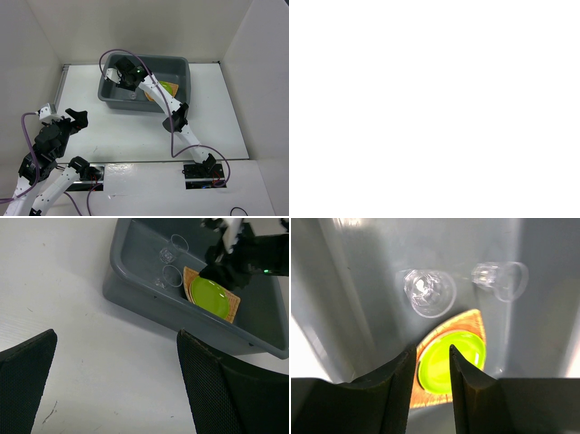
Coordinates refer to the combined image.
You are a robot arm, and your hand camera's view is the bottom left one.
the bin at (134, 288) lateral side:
right
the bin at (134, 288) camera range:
40cm
